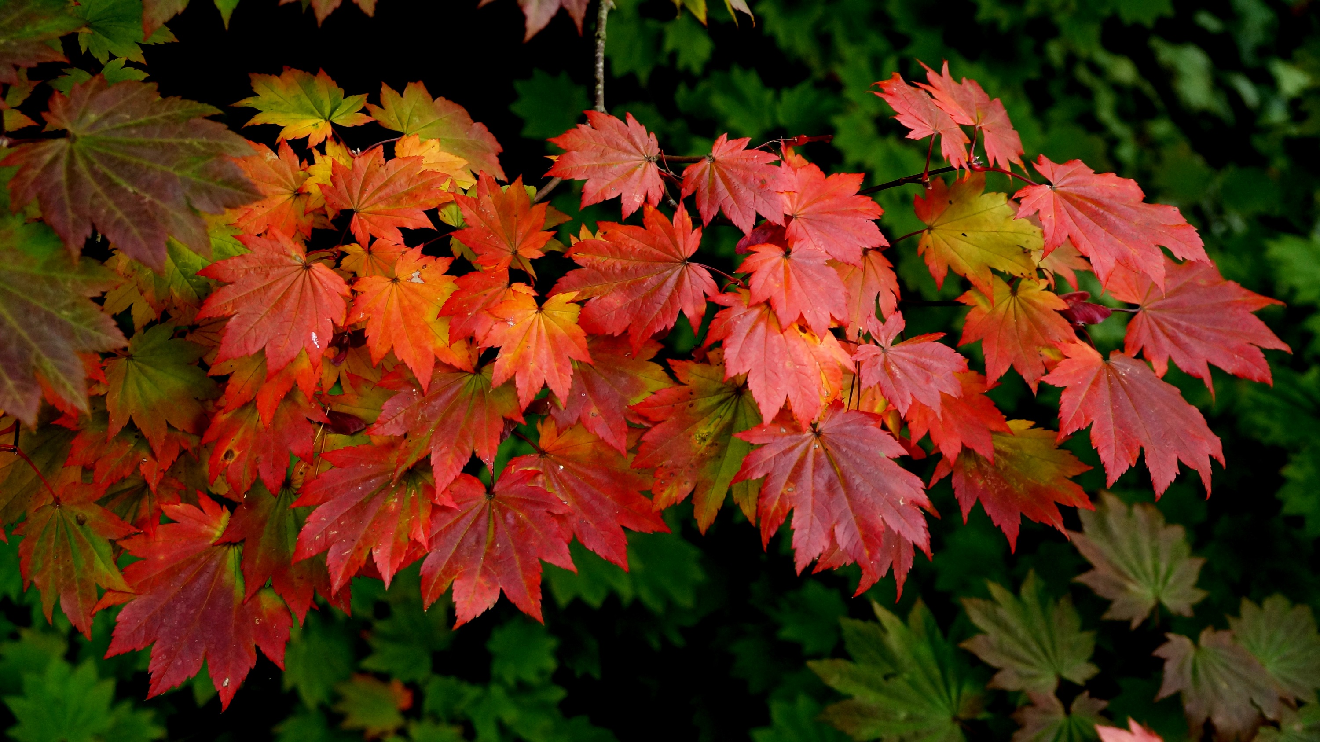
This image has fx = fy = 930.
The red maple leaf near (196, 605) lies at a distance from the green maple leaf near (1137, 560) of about fifty-four centimetres.
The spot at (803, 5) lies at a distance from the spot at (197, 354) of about fifty-three centimetres.
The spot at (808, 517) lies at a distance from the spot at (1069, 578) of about forty-four centimetres.
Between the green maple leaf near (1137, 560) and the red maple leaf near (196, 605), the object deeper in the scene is the green maple leaf.
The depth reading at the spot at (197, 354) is thirty-four centimetres.
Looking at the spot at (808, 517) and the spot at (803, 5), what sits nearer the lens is the spot at (808, 517).
